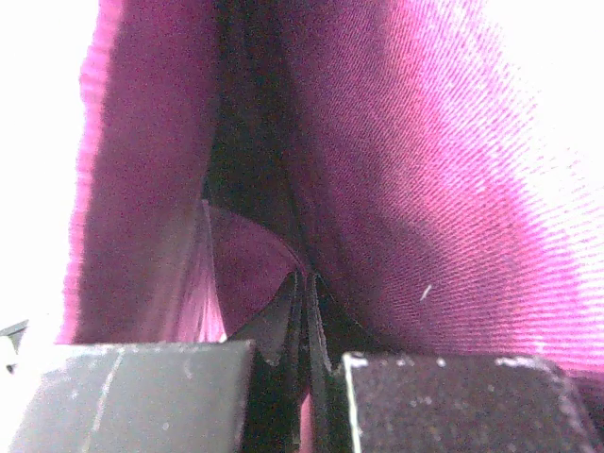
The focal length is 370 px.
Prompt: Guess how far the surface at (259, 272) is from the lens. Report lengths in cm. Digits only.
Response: 14.3

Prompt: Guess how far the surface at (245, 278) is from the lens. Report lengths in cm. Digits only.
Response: 14.3

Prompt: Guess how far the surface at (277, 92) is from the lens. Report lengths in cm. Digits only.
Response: 12.4

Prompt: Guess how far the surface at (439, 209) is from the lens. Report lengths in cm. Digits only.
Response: 7.3

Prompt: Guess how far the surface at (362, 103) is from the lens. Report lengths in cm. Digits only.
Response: 8.8

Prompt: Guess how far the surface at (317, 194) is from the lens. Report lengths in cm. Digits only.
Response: 12.2

